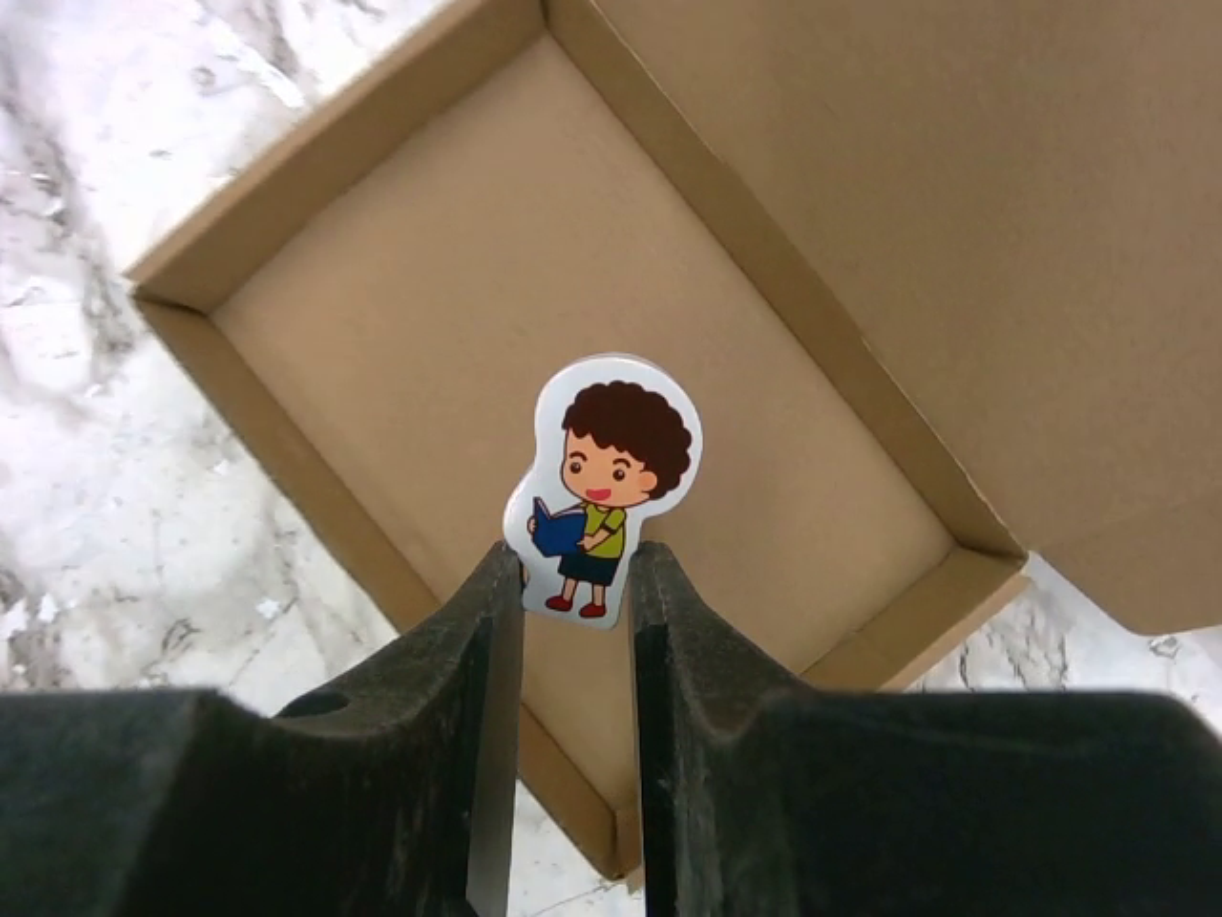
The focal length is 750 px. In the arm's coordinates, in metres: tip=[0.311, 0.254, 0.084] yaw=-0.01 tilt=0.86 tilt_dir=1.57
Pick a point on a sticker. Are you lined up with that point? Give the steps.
Sticker: at (617, 425)
Spot straight below the gripper: (580, 554)
Gap right in the image ≈ 0.007 m
Gap up in the image ≈ 0.025 m
Image right, in the arm's axes = (cos(yaw), sin(yaw)) = (cos(-0.01), sin(-0.01)) = (1.000, -0.010)
Image up, in the arm's axes = (-sin(yaw), cos(yaw)) = (0.010, 1.000)
Move = gap right * image right + gap up * image up = 0.007 * (1.000, -0.010) + 0.025 * (0.010, 1.000) = (0.007, 0.025) m
Goal = tip + move = (0.311, 0.254) + (0.007, 0.025) = (0.318, 0.279) m
Distance to move = sqrt(0.007^2 + 0.025^2) = 0.026 m
Lined up (within 0.02 m)? 0.026 >= 0.02, so no
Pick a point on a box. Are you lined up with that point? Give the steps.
Box: at (808, 205)
Spot straight below the gripper: (580, 554)
Gap right in the image ≈ 0.053 m
Gap up in the image ≈ 0.078 m
Image right, in the arm's axes = (cos(yaw), sin(yaw)) = (cos(-0.01), sin(-0.01)) = (1.000, -0.010)
Image up, in the arm's axes = (-sin(yaw), cos(yaw)) = (0.010, 1.000)
Move = gap right * image right + gap up * image up = 0.053 * (1.000, -0.010) + 0.078 * (0.010, 1.000) = (0.054, 0.077) m
Goal = tip + move = (0.311, 0.254) + (0.054, 0.077) = (0.365, 0.331) m
Distance to move = sqrt(0.054^2 + 0.077^2) = 0.094 m
Lined up (within 0.02 m)? 0.094 >= 0.02, so no
